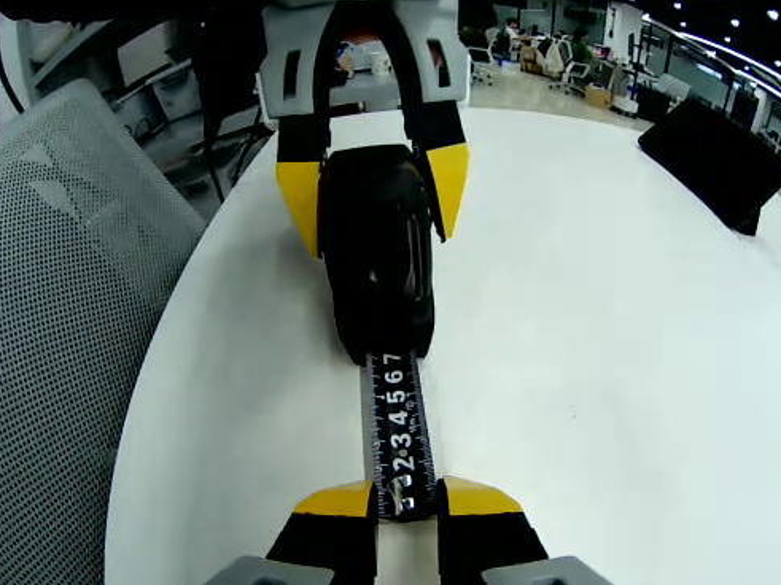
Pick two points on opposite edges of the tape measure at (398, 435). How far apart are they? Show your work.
Real span ≈ 2.2 cm
Edge pixels: (371, 440), (426, 432)
Span in the image = √((426 - 371)² + (440 - 432)²) = 56 px
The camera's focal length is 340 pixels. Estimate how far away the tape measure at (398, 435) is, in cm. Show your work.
Depth = focal length × real span / span in the image = 340 × 2.2 / 56 = 13.4 cm
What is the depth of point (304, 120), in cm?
12.6
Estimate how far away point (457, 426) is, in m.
0.142
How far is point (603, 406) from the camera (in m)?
0.140
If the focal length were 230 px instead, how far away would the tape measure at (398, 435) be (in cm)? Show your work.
Depth = focal length × real span / span in the image = 230 × 2.2 / 56 = 9.0 cm
